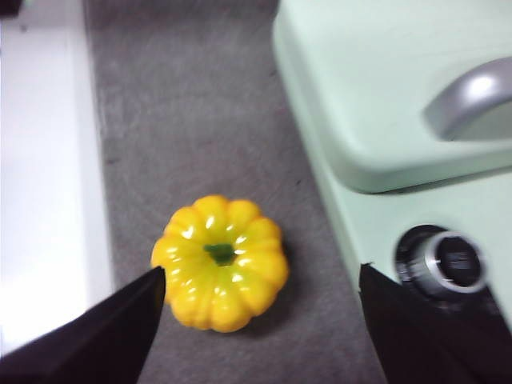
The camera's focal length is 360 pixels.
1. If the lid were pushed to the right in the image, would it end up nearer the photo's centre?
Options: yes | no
no
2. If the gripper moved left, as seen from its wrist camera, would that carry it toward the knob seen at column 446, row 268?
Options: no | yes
no
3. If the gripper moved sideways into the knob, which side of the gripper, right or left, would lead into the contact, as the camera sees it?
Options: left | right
right
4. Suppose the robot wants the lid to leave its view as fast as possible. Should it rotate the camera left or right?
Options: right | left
left
